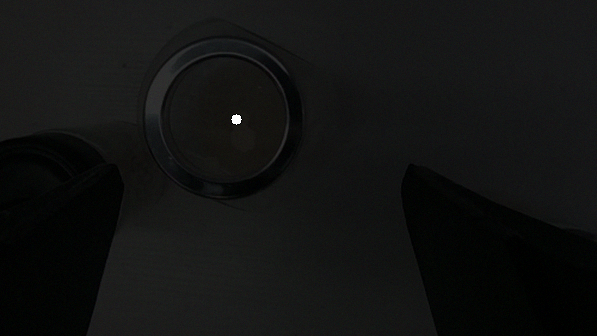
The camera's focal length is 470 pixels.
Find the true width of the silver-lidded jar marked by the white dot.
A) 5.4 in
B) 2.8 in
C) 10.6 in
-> B) 2.8 in
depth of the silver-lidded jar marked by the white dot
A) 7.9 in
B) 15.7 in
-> A) 7.9 in
